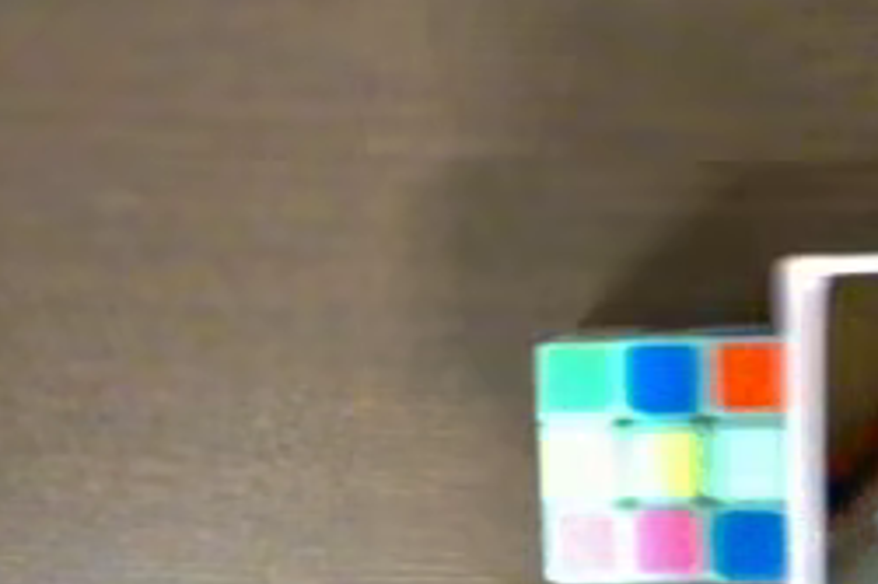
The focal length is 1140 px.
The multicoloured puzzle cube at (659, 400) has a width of 5.4cm.
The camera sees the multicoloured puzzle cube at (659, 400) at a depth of 25.2cm.
